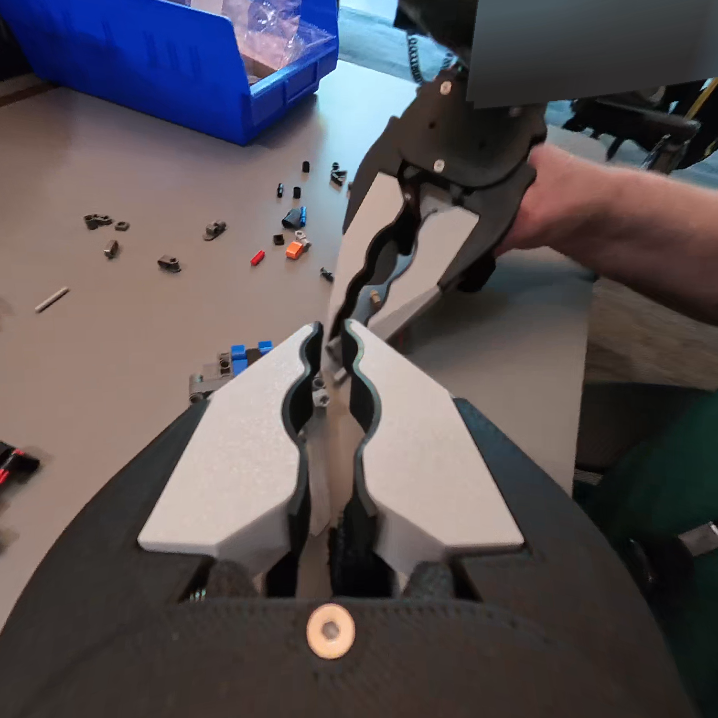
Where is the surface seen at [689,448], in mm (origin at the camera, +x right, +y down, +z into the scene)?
(165, 45, 206)

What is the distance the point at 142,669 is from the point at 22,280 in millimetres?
294

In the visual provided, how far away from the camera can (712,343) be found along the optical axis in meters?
1.51

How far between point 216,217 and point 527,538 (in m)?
0.32

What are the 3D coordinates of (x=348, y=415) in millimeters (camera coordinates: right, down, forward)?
(-8, 33, 223)

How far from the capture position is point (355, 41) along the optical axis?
300.5 centimetres

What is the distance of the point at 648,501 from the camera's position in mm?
205

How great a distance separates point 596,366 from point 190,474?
150.9cm

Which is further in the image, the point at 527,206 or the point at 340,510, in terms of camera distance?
the point at 527,206

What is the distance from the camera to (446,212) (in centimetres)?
21.1

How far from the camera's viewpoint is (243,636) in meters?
0.05

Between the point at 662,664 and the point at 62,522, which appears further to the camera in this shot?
the point at 62,522

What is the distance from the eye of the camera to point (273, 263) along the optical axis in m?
0.29

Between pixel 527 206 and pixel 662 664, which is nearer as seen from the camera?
pixel 662 664

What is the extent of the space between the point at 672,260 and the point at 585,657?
328mm

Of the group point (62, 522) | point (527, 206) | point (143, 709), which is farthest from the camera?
point (527, 206)

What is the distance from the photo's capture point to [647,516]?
0.656 ft

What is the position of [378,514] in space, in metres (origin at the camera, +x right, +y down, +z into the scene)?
(0.003, 0.028, 0.069)

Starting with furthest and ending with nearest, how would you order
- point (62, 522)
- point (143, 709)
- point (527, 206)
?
1. point (527, 206)
2. point (62, 522)
3. point (143, 709)

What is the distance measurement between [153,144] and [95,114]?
8.4 cm

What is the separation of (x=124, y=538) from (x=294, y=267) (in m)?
0.25

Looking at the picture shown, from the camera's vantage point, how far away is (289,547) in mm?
75

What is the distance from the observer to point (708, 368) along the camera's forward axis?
1426mm
